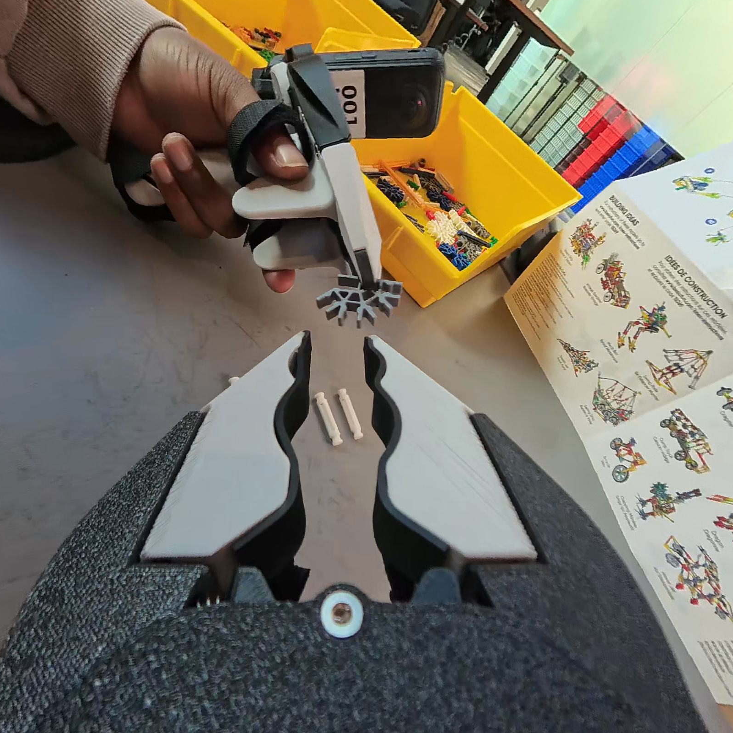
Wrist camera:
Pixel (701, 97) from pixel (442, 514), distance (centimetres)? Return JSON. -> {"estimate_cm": 502.4}
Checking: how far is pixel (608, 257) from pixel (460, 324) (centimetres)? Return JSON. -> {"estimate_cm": 13.6}
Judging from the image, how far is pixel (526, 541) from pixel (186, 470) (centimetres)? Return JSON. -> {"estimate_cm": 6.8}
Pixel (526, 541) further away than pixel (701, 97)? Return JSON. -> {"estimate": false}
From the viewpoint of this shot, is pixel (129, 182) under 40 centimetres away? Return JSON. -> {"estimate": true}
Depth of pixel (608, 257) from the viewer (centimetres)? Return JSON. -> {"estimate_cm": 34.4}
